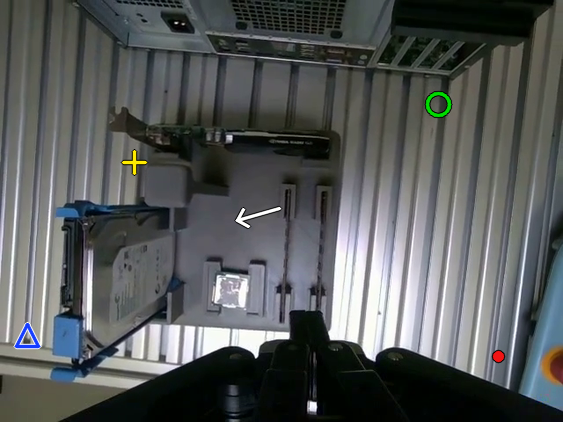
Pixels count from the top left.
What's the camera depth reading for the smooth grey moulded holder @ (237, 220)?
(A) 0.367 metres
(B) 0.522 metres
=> A
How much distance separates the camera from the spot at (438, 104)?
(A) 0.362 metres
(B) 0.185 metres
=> A
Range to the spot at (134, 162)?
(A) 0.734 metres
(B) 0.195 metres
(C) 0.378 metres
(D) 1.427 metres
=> C
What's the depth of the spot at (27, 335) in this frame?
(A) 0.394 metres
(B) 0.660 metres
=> A
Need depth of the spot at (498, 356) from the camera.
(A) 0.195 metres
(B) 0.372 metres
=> B
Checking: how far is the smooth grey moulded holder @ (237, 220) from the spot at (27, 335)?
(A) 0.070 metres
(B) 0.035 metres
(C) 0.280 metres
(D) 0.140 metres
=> C
